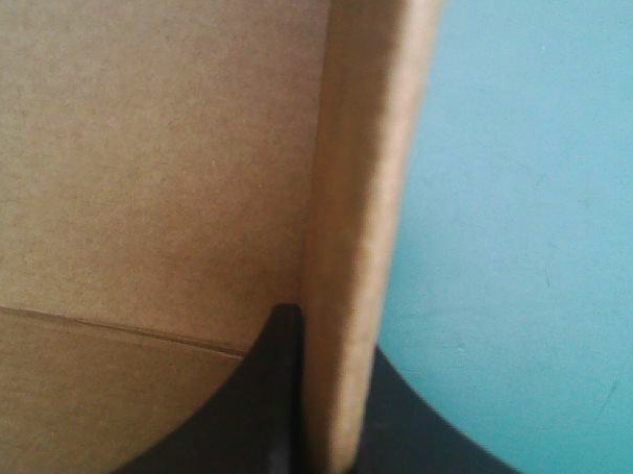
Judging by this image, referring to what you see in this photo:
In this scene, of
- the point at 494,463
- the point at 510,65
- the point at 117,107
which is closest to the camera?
the point at 494,463

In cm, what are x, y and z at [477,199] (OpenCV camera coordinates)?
(7.0, -1.6, 22.5)

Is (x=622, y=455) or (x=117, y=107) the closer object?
(x=117, y=107)

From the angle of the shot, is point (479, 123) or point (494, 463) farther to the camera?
point (479, 123)

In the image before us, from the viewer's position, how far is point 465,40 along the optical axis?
21.7cm

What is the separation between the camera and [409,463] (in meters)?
0.065

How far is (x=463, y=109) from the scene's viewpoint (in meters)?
0.221

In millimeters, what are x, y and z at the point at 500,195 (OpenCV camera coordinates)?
(79, -18, 225)

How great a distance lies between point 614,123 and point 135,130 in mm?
194

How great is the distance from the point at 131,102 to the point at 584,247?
0.629 feet

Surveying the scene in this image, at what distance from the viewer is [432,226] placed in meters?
0.227

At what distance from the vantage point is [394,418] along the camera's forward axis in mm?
77

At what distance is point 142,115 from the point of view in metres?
0.145

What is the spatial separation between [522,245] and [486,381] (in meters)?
0.062

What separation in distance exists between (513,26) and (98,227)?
183mm

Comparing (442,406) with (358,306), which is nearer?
(358,306)

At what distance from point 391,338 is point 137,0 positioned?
0.167 meters

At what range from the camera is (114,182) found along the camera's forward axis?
149mm

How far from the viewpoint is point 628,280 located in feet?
0.748

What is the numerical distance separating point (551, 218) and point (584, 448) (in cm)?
10.4

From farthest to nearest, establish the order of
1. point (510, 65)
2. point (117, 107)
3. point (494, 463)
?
point (510, 65) → point (117, 107) → point (494, 463)

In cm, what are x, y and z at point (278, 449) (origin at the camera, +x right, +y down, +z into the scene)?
(-0.5, 2.7, 6.8)

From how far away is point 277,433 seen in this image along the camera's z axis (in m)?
0.072
